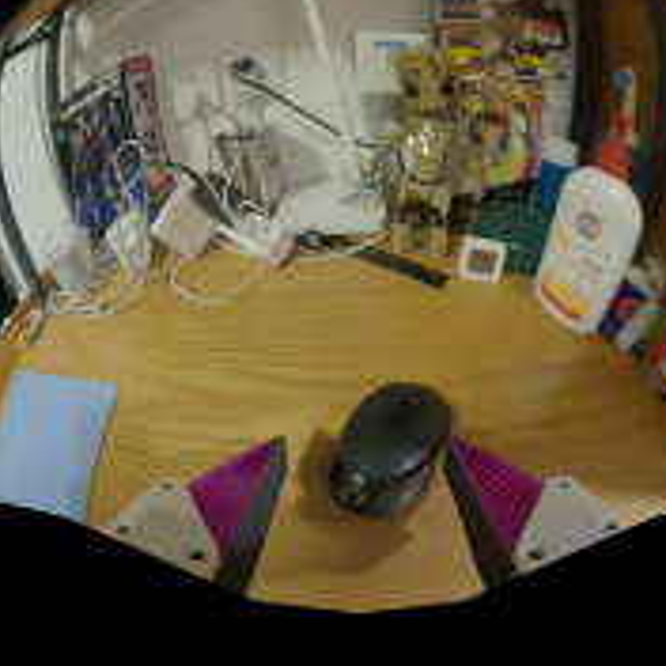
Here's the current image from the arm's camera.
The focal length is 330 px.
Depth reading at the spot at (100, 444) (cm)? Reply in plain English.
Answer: Around 22.7 cm.
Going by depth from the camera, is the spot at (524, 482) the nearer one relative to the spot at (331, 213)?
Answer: yes
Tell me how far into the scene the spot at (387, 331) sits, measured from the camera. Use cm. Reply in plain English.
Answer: Roughly 28.6 cm from the viewpoint.
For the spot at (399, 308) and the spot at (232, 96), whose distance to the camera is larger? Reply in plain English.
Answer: That's the spot at (232, 96).
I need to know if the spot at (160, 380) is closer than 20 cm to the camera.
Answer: no
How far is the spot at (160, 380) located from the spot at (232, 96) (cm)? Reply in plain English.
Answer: My estimate is 39.1 cm.
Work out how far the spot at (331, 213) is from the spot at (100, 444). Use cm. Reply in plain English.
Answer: Around 37.4 cm, point to point.
